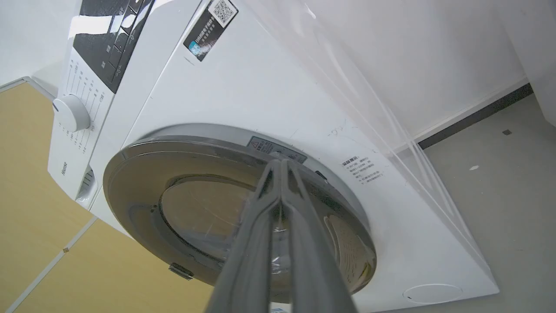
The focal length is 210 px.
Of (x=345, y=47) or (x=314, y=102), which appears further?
(x=345, y=47)

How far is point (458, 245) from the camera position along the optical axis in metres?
0.32

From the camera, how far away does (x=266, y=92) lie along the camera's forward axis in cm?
23.2

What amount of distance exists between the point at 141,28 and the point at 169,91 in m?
0.07

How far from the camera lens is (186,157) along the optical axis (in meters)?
0.26

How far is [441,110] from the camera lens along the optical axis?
27.26 inches

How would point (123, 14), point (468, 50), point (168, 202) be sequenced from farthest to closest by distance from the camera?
1. point (468, 50)
2. point (168, 202)
3. point (123, 14)

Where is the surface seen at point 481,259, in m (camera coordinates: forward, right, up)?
(0.375, 0.378, -0.195)

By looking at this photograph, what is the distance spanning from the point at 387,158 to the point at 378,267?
262mm

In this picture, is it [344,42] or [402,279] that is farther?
[344,42]

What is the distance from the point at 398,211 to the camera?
0.30 metres

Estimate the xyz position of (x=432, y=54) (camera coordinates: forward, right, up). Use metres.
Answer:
(0.600, 0.448, 0.284)

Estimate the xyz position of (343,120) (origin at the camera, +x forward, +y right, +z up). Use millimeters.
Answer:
(229, 72, 36)

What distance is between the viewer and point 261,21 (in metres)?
0.20

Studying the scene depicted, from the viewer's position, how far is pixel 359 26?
0.59 meters

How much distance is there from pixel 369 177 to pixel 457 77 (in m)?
0.61

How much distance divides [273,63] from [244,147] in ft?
0.32

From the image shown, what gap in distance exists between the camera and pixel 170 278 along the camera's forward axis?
1019 mm

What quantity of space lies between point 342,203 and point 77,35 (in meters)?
0.38

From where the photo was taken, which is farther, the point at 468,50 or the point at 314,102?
the point at 468,50

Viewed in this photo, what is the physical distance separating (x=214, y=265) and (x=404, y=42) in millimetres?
780

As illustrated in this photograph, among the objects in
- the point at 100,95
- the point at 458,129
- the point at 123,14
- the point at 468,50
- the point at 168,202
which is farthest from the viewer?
the point at 458,129

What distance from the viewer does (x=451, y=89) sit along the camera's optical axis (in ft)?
2.13
